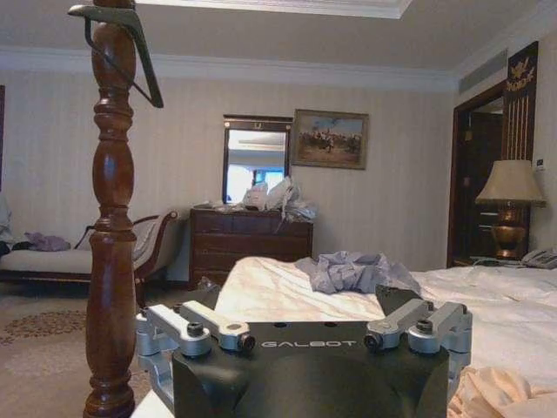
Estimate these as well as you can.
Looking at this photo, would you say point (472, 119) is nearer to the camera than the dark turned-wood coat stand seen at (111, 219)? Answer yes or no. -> No
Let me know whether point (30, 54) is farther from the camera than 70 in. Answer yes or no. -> Yes
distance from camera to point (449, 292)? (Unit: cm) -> Point (449, 292) sits about 130.1 cm away.
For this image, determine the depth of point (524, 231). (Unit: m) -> I'd say 2.440 m.
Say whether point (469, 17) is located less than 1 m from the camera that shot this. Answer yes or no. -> No
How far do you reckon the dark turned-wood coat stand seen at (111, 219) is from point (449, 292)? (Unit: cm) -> Roughly 119.8 cm in a straight line.
